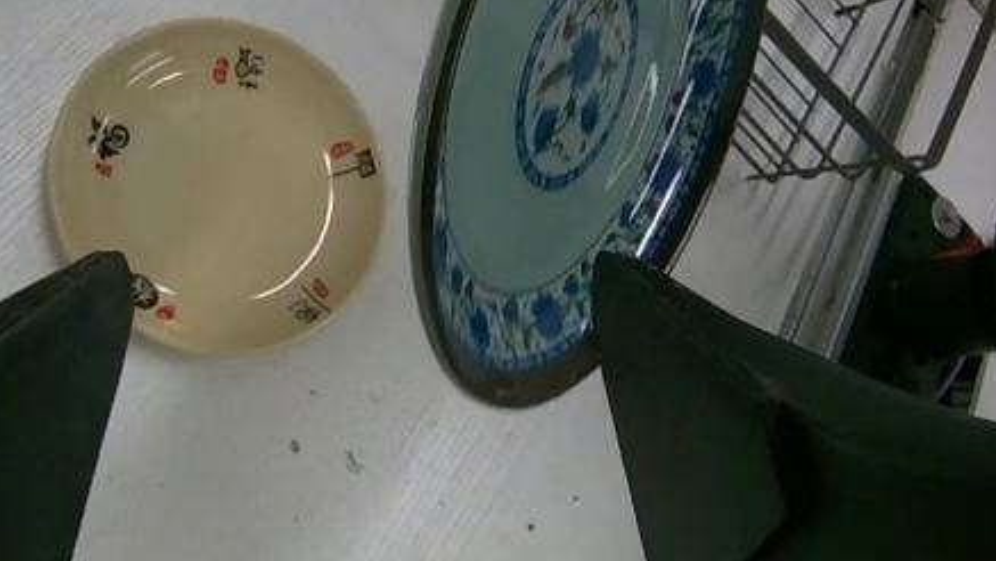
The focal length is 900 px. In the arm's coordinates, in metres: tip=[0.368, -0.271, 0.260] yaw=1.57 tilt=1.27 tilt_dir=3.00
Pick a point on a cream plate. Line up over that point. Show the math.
Cream plate: at (215, 183)
Spot straight below the gripper: (118, 405)
Gap right in the picture ≈ 0.031 m
Gap up in the picture ≈ 0.097 m
Picture right, in the arm's axes = (cos(yaw), sin(yaw)) = (cos(1.57), sin(1.57)) = (0.001, 1.000)
Picture up, in the arm's axes = (-sin(yaw), cos(yaw)) = (-1.000, 0.001)
Move = gap right · picture right + gap up · picture up = 0.031 · (0.001, 1.000) + 0.097 · (-1.000, 0.001) = (-0.097, 0.031) m
New position = tip + move = (0.368, -0.271) + (-0.097, 0.031) = (0.271, -0.240) m
Length of the move = √((-0.097)² + 0.031²) = 0.102 m
Lined up before moving (within 0.02 m)? 0.102 ≥ 0.02, so no
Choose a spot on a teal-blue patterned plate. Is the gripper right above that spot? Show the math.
Teal-blue patterned plate: at (586, 71)
Spot straight below the gripper: (118, 405)
Gap right in the picture ≈ 0.067 m
Gap up in the picture ≈ 0.060 m
Picture right, in the arm's axes = (cos(yaw), sin(yaw)) = (cos(1.57), sin(1.57)) = (0.001, 1.000)
Picture up, in the arm's axes = (-sin(yaw), cos(yaw)) = (-1.000, 0.001)
Move = gap right · picture right + gap up · picture up = 0.067 · (0.001, 1.000) + 0.060 · (-1.000, 0.001) = (-0.060, 0.067) m
New position = tip + move = (0.368, -0.271) + (-0.060, 0.067) = (0.308, -0.204) m
Length of the move = √((-0.060)² + 0.067²) = 0.090 m
Lined up (within 0.02 m)? 0.090 ≥ 0.02, so no
